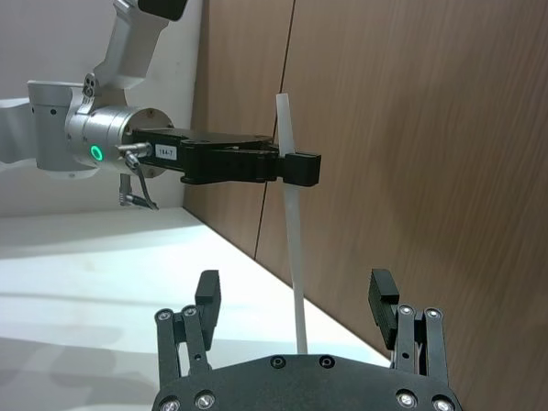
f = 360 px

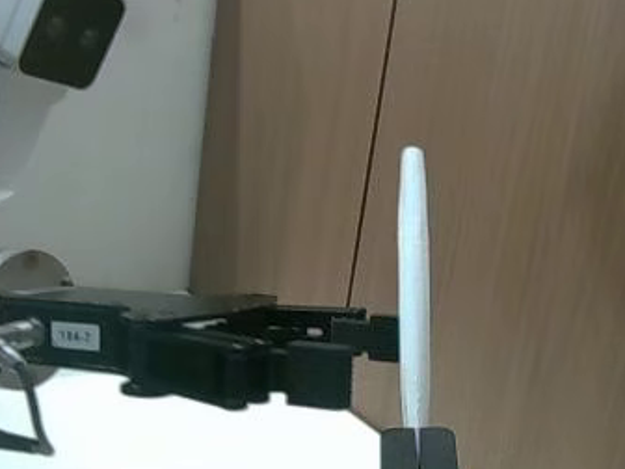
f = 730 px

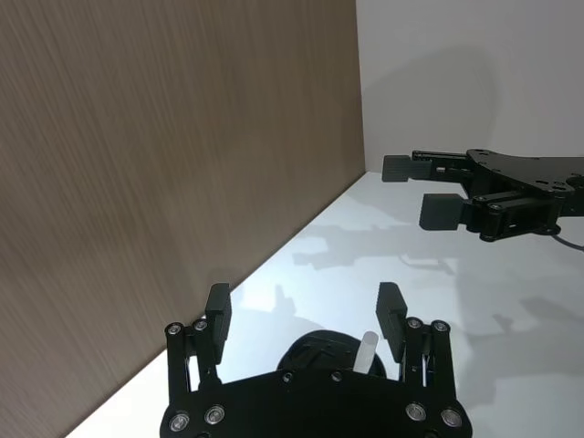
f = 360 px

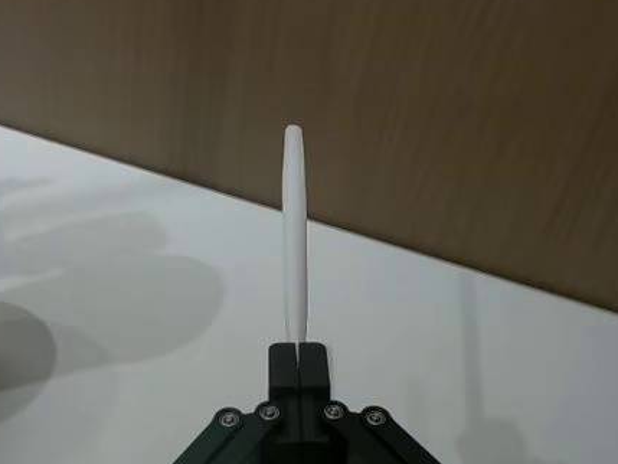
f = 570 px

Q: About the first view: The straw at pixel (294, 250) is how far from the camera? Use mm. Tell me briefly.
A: Estimated at 240 millimeters.
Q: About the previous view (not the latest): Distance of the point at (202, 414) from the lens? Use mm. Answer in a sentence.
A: It's about 124 millimeters away.
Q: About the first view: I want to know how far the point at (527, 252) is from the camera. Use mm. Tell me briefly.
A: Estimated at 371 millimeters.
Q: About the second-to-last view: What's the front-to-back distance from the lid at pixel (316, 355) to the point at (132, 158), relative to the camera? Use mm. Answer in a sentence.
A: The point at (132, 158) sits 83 millimeters further back.
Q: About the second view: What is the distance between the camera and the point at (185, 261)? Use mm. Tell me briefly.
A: Approximately 1013 millimeters.
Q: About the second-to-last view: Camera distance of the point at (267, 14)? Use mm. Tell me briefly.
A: Roughly 490 millimeters.
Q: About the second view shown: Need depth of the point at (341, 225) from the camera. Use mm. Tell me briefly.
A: Roughly 739 millimeters from the viewpoint.
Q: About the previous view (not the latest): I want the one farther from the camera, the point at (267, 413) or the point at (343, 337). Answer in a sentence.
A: That would be the point at (343, 337).
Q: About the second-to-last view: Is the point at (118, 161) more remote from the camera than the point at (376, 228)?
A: no
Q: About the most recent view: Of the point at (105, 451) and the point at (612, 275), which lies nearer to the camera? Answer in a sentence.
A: The point at (105, 451) is closer.
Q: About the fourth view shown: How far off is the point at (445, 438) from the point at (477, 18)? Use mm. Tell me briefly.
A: Looks like 240 millimeters.
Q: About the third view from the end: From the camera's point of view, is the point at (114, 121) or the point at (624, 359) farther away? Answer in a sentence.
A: The point at (114, 121), it's more distant.
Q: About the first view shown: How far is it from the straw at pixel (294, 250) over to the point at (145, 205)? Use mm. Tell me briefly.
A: Around 134 millimeters.
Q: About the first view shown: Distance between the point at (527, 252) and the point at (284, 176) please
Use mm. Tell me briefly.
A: ~307 millimeters
